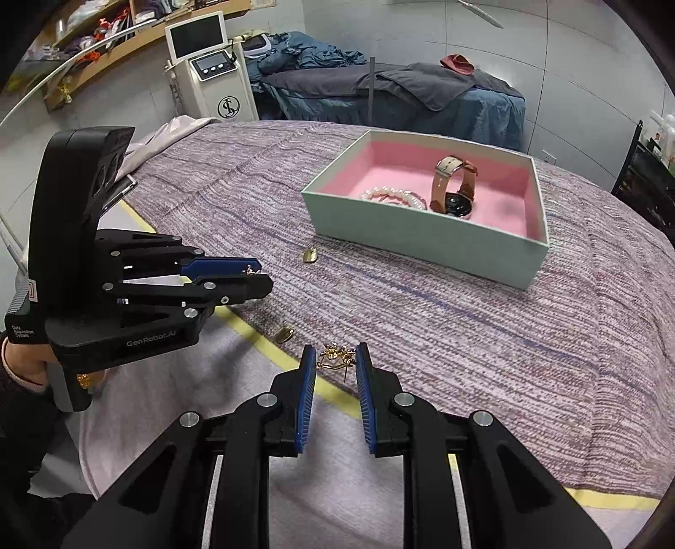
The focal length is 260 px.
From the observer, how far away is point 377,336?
0.17m

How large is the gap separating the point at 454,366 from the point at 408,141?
0.807 ft

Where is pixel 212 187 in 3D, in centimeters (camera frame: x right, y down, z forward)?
(-17.9, -14.0, 32.4)

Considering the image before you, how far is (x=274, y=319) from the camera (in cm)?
18.8

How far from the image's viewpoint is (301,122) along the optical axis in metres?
0.47

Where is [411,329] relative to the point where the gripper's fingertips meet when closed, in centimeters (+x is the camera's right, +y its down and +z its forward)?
(4.8, -0.7, 3.4)

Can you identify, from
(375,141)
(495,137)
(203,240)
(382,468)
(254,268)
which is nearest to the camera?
(382,468)

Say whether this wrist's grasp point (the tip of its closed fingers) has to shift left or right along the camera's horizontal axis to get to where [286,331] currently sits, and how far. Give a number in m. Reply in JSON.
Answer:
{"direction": "left", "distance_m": 0.037}

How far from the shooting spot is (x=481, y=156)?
0.738 feet

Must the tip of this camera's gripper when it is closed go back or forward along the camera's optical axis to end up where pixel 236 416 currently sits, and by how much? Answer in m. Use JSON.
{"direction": "back", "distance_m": 0.061}

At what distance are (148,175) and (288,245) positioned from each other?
46.3cm

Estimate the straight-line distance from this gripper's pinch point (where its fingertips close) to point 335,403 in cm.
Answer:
3.5

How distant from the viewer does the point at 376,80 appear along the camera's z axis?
65.2 cm

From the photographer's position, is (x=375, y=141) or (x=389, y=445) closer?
(x=389, y=445)

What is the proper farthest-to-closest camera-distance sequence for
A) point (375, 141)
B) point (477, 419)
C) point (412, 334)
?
point (375, 141), point (412, 334), point (477, 419)

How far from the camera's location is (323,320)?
0.18 m

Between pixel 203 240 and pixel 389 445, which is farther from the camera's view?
pixel 203 240

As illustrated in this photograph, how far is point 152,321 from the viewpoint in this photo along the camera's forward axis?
3.91 inches

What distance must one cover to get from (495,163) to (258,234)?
26.7 centimetres

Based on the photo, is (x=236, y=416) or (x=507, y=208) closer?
(x=236, y=416)

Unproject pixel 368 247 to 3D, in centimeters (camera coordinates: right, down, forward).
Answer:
(2.7, -3.2, 22.0)

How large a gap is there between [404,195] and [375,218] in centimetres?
7.9

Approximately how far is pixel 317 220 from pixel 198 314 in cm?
14.3

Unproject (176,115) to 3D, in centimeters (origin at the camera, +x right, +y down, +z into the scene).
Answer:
(-96.0, -100.3, 107.3)

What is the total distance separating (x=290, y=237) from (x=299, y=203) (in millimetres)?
55

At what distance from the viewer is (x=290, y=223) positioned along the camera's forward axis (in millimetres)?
260

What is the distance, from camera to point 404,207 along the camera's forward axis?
0.17 metres
